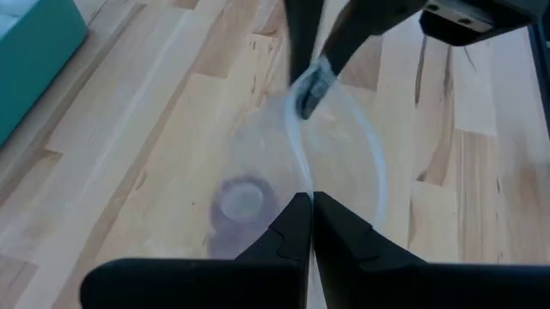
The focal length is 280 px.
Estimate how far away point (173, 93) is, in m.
0.32
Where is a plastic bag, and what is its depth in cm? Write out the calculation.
Pixel: (264, 176)
Edge pixels: (224, 170), (375, 136)
Span in the image = √((375 − 224)² + (170 − 136)²) = 155 px
True span ≈ 16.3 cm
Distance = focal length × true span / span in the image = 280 × 16.3 / 155 = 29.4 cm
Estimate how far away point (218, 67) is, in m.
0.34
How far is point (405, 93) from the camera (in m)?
0.32
